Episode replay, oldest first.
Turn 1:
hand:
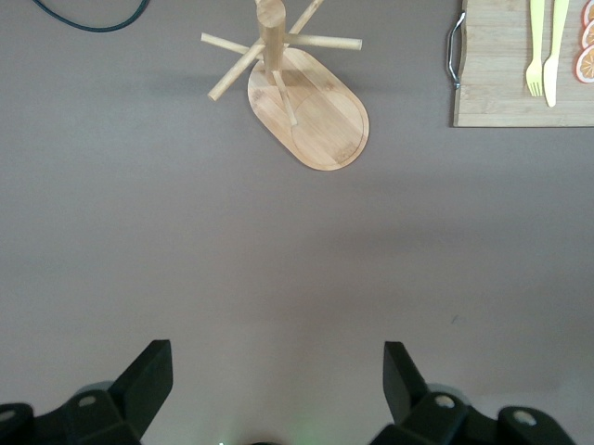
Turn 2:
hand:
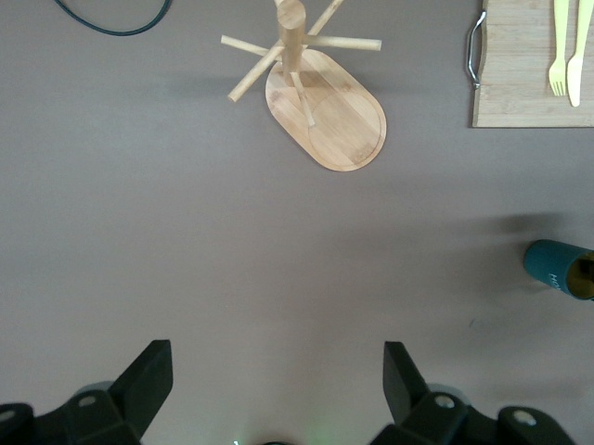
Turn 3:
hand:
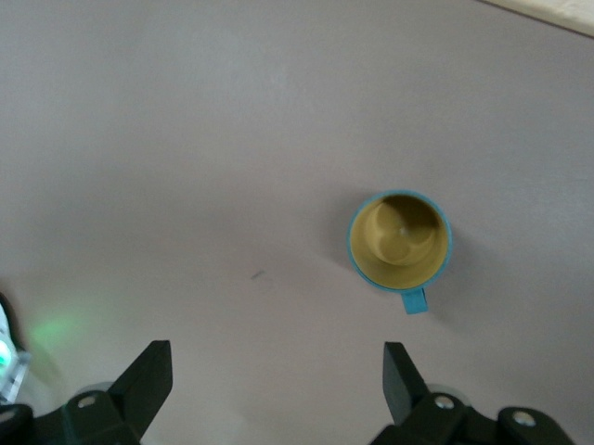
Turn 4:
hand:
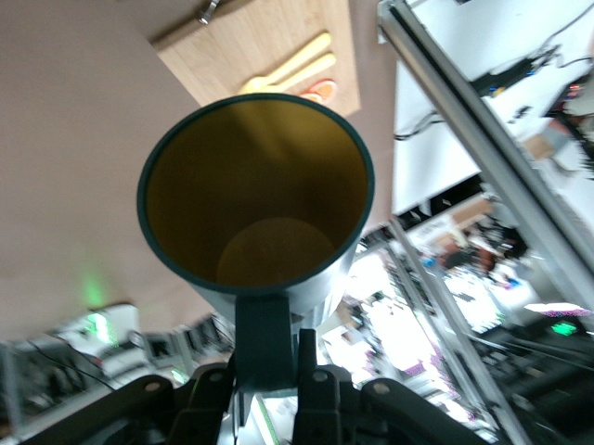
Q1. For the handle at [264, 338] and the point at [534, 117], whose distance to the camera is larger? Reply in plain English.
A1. My answer is the point at [534, 117].

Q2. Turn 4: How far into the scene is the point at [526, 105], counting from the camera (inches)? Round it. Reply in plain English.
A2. Approximately 46 inches.

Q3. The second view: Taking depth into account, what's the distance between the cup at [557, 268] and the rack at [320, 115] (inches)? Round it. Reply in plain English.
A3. Around 18 inches, point to point.

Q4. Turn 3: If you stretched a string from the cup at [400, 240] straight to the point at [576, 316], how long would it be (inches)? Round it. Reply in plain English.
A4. Around 7 inches.

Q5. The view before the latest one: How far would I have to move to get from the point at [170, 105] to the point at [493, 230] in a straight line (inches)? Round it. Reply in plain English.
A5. ~16 inches

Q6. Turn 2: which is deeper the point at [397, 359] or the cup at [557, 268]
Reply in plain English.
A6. Farther: the cup at [557, 268]

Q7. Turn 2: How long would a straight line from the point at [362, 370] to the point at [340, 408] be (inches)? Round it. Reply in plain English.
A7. I'd say 4 inches.

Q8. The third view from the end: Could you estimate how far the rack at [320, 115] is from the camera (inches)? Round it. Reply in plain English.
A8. About 23 inches from the camera.

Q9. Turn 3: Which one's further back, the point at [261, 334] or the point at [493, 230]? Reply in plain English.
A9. The point at [261, 334], I'd say.

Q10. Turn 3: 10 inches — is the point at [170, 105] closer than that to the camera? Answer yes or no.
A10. no

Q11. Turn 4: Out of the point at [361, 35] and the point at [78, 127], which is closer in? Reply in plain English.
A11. The point at [78, 127], I think.

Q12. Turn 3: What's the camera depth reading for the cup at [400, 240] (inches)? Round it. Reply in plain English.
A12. About 15 inches from the camera.

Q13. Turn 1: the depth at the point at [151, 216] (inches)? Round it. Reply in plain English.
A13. 24 inches.

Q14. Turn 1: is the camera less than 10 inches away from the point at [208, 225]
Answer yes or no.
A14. no

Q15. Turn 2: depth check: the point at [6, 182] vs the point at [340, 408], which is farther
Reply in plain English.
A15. The point at [340, 408], it's more distant.

